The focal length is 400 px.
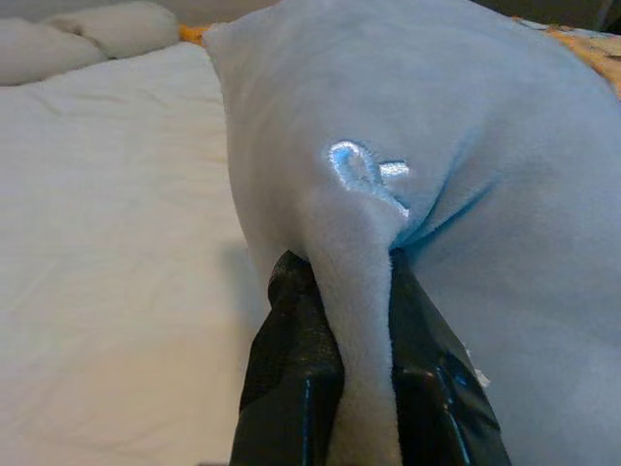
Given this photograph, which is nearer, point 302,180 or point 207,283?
point 302,180

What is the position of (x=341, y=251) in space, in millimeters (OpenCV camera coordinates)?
(4, 3, 66)

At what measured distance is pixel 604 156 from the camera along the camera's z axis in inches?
4.18

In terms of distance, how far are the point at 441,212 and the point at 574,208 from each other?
0.117ft

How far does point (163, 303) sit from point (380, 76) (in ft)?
1.109

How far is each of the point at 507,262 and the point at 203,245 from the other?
1.287 feet

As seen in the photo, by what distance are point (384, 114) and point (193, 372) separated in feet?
0.965

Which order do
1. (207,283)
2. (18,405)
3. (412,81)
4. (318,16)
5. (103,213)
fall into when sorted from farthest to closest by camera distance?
1. (103,213)
2. (207,283)
3. (18,405)
4. (318,16)
5. (412,81)

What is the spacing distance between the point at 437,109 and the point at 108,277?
1.319ft

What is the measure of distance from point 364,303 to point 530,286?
0.058 metres

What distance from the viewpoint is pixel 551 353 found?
0.091 metres

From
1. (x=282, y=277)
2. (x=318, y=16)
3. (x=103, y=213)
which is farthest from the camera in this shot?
(x=103, y=213)

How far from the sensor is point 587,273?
9.7cm

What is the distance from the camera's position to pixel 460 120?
0.102m

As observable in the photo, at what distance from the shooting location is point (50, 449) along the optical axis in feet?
0.912

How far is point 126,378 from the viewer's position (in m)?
0.320

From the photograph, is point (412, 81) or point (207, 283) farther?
point (207, 283)

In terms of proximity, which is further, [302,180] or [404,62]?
[404,62]

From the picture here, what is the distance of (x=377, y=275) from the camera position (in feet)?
0.210

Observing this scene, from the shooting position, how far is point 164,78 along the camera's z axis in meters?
0.895

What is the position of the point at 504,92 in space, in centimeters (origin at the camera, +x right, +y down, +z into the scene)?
(5.4, -4.0, 11.3)

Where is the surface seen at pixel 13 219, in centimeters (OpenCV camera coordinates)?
(-37.7, -1.6, 49.4)

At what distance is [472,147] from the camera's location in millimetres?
100
